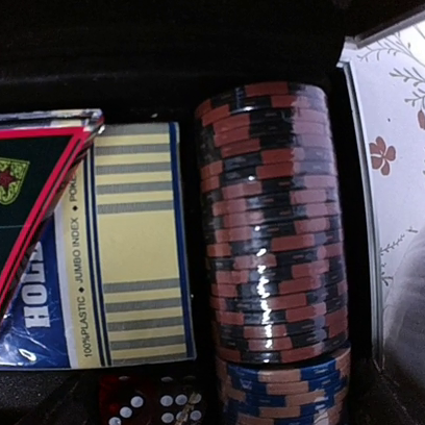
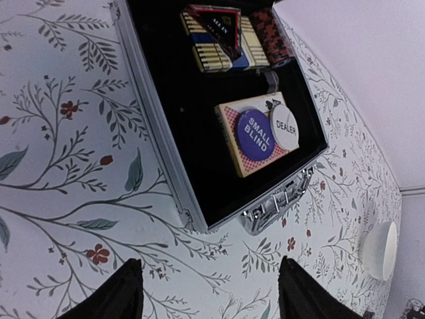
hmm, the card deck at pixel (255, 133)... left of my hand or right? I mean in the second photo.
With the gripper as reference, the card deck at pixel (255, 133) sits to the right.
